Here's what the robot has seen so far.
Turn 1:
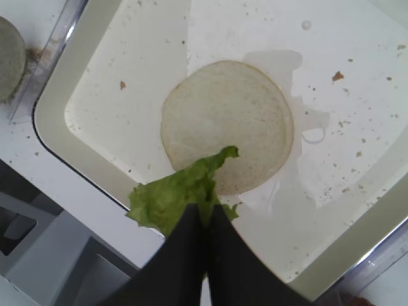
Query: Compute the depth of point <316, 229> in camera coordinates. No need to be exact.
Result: 24 cm
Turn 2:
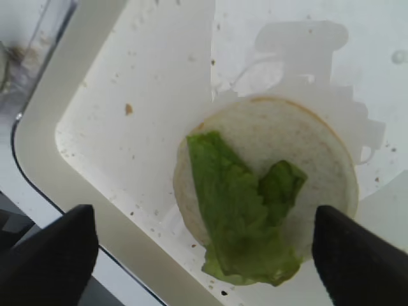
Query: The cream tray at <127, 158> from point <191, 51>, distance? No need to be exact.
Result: 8 cm
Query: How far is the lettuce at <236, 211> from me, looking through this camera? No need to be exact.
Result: 14 cm
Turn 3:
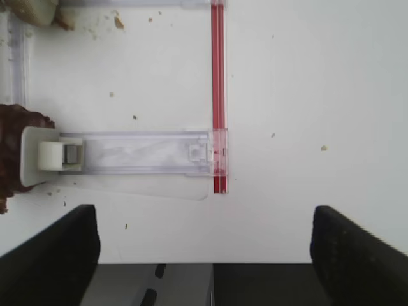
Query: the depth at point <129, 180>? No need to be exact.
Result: 26 cm
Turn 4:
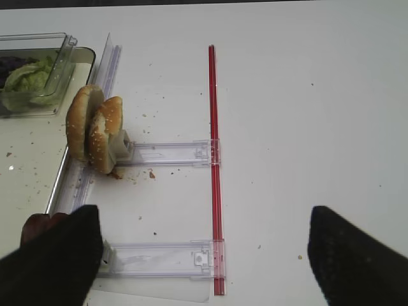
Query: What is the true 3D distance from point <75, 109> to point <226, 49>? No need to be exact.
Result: 30 cm
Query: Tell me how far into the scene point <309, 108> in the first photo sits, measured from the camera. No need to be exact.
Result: 22 cm
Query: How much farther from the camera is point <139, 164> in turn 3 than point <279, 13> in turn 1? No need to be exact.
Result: 5 cm
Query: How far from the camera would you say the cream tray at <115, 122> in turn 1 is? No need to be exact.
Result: 25 cm
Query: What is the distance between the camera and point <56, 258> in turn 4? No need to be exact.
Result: 9 cm
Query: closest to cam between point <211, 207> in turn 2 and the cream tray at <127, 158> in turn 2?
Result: point <211, 207> in turn 2
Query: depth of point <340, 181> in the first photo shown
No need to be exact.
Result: 23 cm
